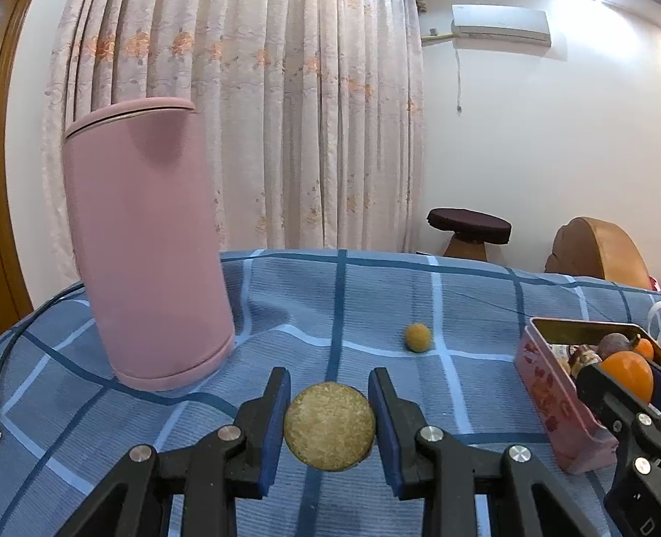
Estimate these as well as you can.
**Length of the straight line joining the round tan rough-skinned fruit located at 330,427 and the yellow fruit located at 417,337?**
0.197 m.

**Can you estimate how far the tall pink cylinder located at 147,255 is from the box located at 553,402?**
0.324 m.

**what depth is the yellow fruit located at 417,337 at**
0.270 m.

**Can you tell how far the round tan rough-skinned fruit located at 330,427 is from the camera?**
0.092 m.

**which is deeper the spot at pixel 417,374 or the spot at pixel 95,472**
The spot at pixel 417,374.

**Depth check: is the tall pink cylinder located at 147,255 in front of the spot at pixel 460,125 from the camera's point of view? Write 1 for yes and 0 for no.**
1

